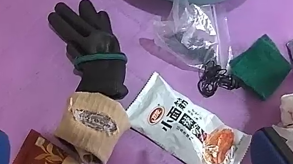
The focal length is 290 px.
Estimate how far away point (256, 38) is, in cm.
37.9
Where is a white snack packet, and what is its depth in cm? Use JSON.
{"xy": [189, 127], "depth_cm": 30.0}
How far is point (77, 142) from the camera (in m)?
0.268
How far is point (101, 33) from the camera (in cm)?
34.1
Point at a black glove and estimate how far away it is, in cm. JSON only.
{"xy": [93, 51], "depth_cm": 32.6}
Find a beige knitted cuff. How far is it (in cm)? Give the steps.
Position in the image: (93, 129)
Edge pixels: (64, 112), (119, 138)
Apparent span = √((119 - 64)² + (138 - 112)²) = 61 px
Real span ≈ 6.2 cm
Distance = focal length × real span / apparent span = 290 × 6.2 / 61 = 29.5 cm
